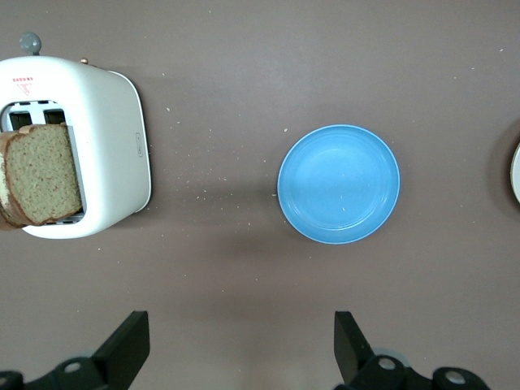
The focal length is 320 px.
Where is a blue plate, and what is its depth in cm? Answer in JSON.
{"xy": [339, 184], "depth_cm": 52.9}
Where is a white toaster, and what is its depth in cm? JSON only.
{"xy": [110, 150], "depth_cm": 40.3}
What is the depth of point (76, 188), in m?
0.39
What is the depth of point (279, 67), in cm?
49.5
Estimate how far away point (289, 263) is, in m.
0.57
